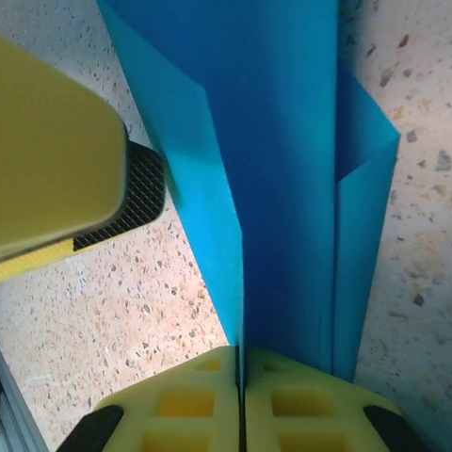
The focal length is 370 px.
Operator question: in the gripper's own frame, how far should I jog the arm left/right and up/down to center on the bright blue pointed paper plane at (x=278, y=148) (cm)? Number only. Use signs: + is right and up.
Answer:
[0.8, 5.2]
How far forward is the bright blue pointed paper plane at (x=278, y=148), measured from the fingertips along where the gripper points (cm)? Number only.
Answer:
1.2
